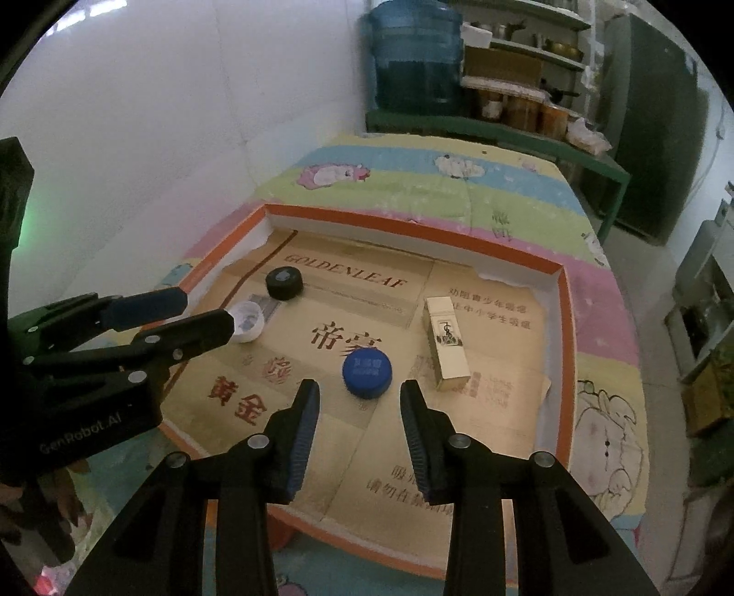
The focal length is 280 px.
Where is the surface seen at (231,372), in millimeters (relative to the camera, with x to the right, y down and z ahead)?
(-92, 42, 183)

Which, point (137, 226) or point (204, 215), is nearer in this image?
point (137, 226)

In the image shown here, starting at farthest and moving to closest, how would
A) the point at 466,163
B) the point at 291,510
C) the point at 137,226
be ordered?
1. the point at 466,163
2. the point at 137,226
3. the point at 291,510

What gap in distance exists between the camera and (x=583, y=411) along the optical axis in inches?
5.69

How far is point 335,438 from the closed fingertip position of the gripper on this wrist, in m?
0.046

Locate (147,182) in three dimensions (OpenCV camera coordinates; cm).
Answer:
(-23.8, -14.5, 22.1)

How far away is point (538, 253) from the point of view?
25.0 cm

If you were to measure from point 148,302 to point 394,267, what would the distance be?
7.54 inches

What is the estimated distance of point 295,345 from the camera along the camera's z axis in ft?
0.630

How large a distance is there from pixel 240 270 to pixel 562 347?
0.274 meters

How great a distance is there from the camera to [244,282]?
0.770 feet

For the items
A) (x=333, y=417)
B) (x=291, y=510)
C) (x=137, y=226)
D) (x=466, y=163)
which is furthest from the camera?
(x=466, y=163)

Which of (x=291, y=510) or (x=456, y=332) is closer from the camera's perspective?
(x=291, y=510)

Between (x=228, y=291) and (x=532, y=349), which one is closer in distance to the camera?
(x=532, y=349)

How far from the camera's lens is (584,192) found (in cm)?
141.4

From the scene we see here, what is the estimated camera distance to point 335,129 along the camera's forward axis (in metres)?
0.557

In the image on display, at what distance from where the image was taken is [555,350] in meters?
0.165

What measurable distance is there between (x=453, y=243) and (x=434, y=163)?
10.20 inches

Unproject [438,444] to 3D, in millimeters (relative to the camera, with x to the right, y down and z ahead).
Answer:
(24, 41, 79)

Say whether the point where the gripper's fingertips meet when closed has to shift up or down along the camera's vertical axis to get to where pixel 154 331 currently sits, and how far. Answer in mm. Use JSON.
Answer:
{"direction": "up", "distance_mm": 29}

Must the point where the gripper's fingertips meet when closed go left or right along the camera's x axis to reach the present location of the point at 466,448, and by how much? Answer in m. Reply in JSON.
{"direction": "right", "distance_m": 0.030}

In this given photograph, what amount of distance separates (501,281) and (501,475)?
190mm

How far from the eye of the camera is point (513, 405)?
154 mm

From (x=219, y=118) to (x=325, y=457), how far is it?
0.407m

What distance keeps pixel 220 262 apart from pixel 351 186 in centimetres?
20.5

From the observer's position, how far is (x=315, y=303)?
215mm

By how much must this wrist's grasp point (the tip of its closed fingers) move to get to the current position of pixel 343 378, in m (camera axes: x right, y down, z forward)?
(-0.012, 0.003, 0.038)
